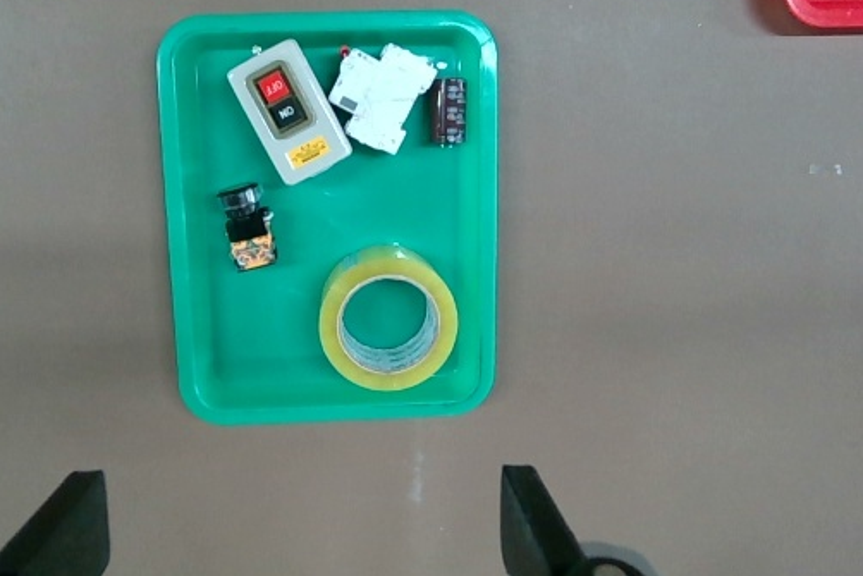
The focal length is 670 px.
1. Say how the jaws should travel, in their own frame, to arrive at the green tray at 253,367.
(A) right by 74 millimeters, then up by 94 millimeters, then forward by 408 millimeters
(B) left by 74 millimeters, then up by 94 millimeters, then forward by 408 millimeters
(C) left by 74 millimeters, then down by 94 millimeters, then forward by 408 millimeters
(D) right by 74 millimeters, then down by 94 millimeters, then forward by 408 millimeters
C
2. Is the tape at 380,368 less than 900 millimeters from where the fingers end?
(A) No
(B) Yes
B
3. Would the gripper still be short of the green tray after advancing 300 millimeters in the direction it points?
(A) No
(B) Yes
B
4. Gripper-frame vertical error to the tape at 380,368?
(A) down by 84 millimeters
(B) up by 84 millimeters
A
